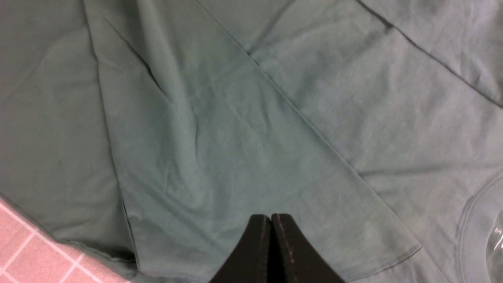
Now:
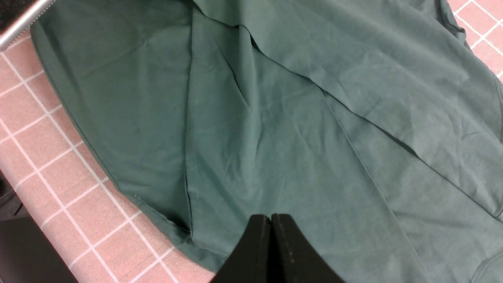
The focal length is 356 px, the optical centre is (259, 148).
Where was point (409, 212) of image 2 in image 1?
[377, 168]
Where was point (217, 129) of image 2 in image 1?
[145, 138]
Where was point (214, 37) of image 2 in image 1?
[117, 31]
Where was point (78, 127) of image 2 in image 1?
out of view
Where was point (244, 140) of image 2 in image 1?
[177, 142]
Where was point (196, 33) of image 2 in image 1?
[96, 33]
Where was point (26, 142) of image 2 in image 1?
out of view
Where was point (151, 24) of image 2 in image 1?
[43, 38]
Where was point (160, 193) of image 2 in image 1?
[101, 226]
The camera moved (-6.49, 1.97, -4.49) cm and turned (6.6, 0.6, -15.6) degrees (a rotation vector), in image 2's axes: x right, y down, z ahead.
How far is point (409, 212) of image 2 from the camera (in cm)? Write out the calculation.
Same point in image 1: (377, 168)
Lens distortion: small
Corrected for the turn = (377, 168) rotated by (-6.6, -0.6, 15.6) degrees = (360, 240)
Parallax in x = 360 − 409 = -49 px
Pixels from centre = 360 − 259 = 101 px
Depth = (focal length × move right − pixels from centre × move ahead) ÷ parallax = (356 × (-6.49) − 101 × (-4.49)) ÷ (-49) = (-2310.44 − (-453.49)) ÷ (-49) = -1856.95 ÷ (-49) = 37.9 cm
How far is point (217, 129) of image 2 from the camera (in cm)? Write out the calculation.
Same point in image 1: (145, 138)
Lens distortion: small
Corrected for the turn = (145, 138) rotated by (-6.6, -0.6, 15.6) degrees = (142, 148)
Parallax in x = 142 − 217 = -75 px
Pixels from centre = 142 − 259 = -117 px
Depth = (focal length × move right − pixels from centre × move ahead) ÷ parallax = (356 × (-6.49) − (-117) × (-4.49)) ÷ (-75) = (-2310.44 − 525.33) ÷ (-75) = -2835.77 ÷ (-75) = 37.8 cm
